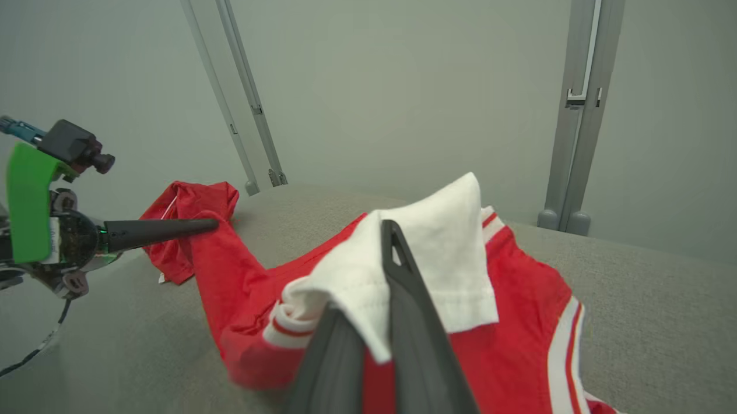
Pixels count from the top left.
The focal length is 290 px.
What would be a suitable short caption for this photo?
Robot grippers handling fabric
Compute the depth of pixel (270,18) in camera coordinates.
About 0.739 m from the camera.
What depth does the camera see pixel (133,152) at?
The depth is 0.691 m.
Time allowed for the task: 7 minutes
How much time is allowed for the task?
The time allowed for the task is 7 minutes.
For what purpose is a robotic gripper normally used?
Grasping and holding objects
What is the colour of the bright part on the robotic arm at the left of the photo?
The bright part on the robotic arm at the left is green.
